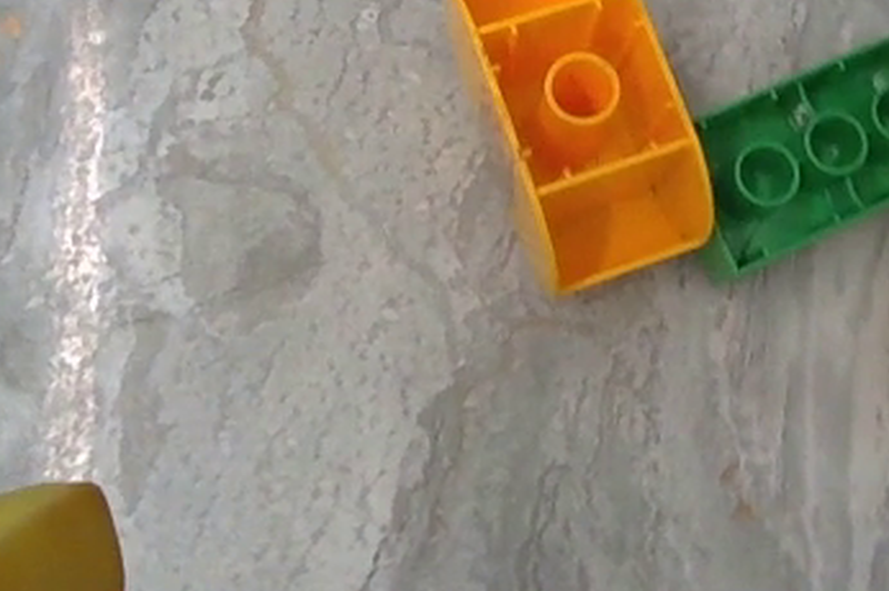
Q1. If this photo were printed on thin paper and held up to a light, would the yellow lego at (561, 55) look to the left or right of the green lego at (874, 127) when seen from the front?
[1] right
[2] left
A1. [2]

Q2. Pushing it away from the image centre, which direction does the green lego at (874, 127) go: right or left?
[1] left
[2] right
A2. [2]

